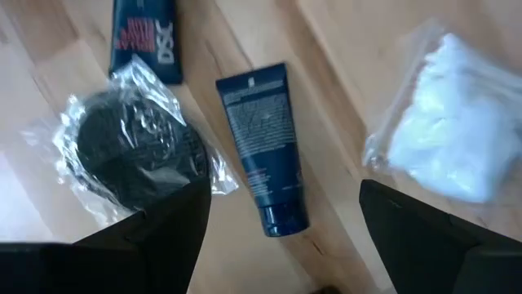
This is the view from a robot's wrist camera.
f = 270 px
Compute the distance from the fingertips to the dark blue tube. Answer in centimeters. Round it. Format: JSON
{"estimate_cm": 5}
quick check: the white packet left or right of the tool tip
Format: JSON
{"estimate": "right"}
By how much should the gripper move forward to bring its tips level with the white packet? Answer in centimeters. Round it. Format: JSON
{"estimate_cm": 5}
